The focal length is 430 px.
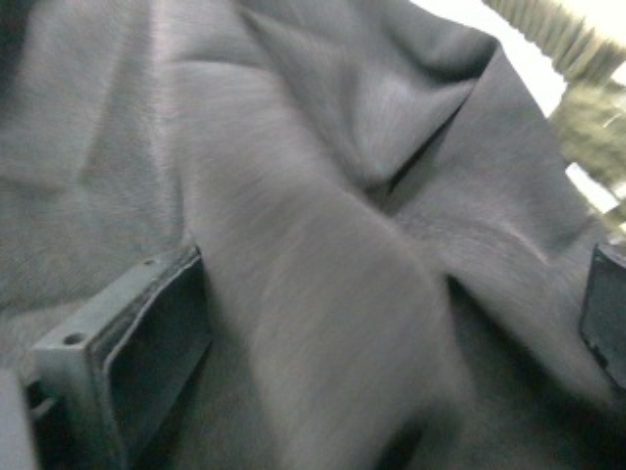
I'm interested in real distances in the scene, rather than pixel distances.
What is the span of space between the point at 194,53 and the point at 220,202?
77 millimetres

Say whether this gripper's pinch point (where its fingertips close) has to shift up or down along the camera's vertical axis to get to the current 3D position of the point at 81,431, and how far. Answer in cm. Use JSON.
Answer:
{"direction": "down", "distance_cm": 2.3}

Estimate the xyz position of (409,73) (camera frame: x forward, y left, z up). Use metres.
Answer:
(0.189, -0.044, 0.073)

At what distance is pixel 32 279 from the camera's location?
16.8 centimetres

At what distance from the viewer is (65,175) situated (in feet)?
0.59

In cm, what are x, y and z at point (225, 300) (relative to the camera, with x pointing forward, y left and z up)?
(11.6, 2.3, -1.7)

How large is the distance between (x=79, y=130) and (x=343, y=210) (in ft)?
0.42

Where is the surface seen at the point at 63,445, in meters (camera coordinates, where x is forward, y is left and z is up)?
(0.068, 0.038, -0.032)

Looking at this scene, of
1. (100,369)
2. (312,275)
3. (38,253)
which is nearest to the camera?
(100,369)

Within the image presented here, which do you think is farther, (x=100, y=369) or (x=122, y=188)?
(x=122, y=188)

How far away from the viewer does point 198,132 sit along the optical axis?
5.84 inches

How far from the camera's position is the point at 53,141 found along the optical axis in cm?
18.6

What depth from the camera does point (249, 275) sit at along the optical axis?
0.385 ft

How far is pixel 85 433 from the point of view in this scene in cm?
6.8

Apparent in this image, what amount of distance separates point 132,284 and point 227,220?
0.04 m

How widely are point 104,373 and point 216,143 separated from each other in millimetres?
91

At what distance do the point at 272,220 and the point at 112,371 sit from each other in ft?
0.21

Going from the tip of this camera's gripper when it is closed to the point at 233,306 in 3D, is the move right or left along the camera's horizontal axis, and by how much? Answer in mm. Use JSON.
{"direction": "left", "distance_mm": 41}

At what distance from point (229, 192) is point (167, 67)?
72mm

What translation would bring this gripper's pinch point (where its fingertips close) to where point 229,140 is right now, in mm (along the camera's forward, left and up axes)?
(32, 48, 39)

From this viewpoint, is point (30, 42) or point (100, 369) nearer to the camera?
point (100, 369)

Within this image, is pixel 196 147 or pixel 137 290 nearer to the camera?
pixel 137 290

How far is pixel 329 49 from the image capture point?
0.628ft

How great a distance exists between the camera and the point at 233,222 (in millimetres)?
126

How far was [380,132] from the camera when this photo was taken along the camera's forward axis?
0.580ft

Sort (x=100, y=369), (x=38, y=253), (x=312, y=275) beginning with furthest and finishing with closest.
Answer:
(x=38, y=253) > (x=312, y=275) > (x=100, y=369)

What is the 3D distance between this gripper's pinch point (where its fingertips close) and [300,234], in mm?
26
